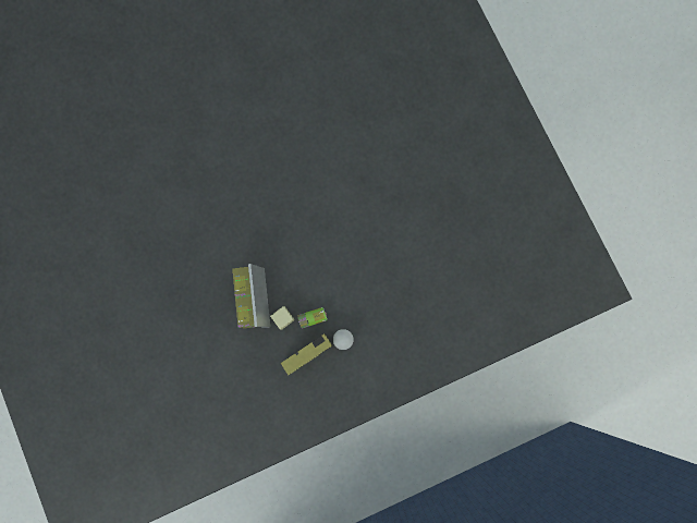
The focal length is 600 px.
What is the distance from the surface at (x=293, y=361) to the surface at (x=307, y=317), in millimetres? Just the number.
83
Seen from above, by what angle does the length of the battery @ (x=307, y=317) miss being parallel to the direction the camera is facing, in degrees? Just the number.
75
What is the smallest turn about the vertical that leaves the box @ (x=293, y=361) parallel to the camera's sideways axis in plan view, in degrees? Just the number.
34
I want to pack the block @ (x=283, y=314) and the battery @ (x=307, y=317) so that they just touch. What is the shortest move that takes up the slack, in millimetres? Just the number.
8
